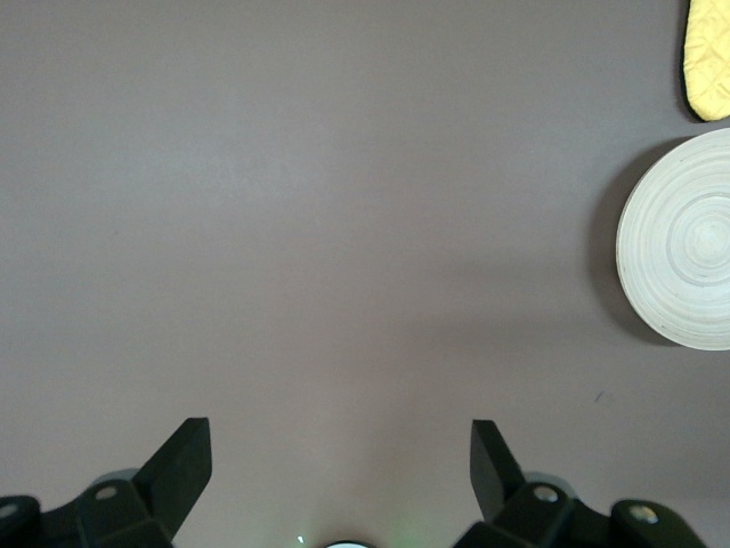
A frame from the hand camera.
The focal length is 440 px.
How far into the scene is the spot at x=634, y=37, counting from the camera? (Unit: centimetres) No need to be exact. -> 59 centimetres.
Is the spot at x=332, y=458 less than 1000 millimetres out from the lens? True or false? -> True.
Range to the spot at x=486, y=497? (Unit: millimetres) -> 127 millimetres.
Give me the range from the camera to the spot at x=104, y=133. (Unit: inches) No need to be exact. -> 24 inches.
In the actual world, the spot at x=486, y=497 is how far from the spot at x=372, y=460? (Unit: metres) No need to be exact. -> 0.60 metres.
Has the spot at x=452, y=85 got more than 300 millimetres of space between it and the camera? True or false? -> True.
